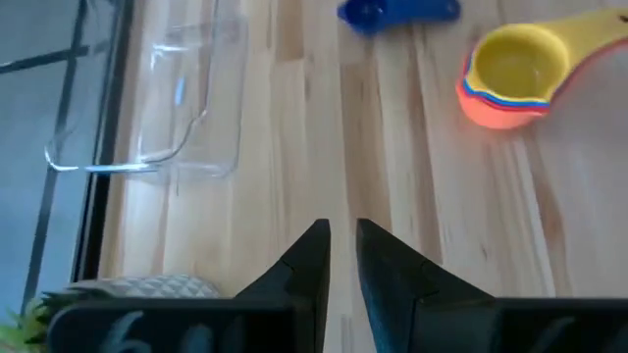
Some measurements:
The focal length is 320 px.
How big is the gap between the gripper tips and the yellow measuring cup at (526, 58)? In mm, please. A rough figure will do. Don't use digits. Two hundred seventy-one millimetres
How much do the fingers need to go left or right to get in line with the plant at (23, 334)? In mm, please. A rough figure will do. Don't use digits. Left: two hundred one millimetres
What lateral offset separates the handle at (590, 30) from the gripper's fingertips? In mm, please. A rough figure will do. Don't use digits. Right: two hundred nine millimetres
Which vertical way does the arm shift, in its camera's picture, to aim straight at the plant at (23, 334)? Down
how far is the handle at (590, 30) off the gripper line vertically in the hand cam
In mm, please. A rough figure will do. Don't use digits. Up: eighty-one millimetres
